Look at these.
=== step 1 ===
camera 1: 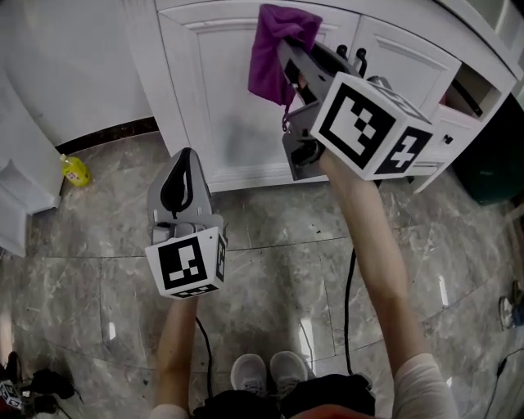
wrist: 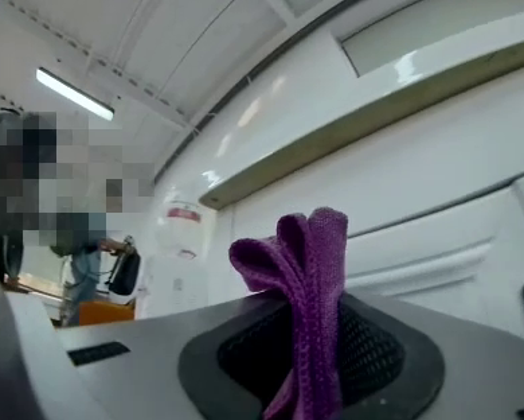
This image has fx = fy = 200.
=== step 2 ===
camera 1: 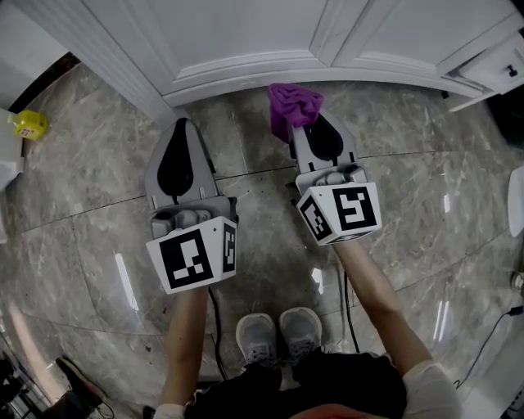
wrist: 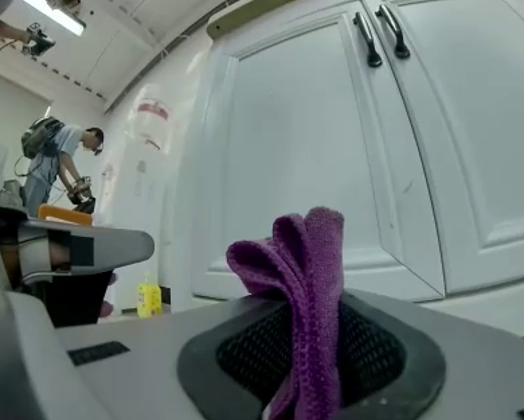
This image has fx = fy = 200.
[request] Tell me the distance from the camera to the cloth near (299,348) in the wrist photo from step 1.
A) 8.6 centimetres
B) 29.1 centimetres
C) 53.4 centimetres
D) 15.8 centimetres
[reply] A
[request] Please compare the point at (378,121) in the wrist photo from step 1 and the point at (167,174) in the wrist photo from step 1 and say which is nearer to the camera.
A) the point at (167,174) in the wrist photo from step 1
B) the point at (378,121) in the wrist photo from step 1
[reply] B
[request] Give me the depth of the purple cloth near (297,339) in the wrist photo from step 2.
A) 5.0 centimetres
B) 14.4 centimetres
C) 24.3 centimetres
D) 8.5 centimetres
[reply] D
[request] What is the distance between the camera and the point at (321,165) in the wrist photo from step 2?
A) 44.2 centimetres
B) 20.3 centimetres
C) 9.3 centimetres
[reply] B
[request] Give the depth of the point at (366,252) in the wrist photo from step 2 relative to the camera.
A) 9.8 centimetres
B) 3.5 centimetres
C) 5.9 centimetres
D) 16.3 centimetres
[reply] D
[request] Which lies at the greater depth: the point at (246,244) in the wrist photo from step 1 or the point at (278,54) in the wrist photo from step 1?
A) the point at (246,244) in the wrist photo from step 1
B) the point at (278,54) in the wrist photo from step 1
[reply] B
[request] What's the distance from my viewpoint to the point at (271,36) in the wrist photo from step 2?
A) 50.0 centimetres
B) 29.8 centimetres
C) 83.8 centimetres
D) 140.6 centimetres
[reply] B
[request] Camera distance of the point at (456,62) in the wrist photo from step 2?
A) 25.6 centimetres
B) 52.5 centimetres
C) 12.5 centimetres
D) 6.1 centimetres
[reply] C
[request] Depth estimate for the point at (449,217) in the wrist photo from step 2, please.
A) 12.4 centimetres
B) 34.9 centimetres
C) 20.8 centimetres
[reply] A
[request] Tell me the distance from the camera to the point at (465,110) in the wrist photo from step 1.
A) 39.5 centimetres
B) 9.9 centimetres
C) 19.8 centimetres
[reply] B
